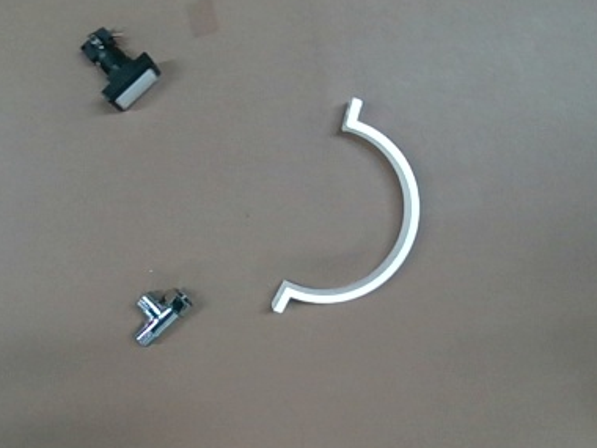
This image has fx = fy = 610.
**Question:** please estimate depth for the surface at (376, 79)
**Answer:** 554 millimetres

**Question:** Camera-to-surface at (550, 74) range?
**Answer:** 571 millimetres

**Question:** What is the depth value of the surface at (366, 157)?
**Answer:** 556 millimetres

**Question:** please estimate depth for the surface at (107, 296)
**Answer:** 534 millimetres

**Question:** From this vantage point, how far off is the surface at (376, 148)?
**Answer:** 556 millimetres

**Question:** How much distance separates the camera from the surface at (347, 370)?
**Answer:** 564 millimetres

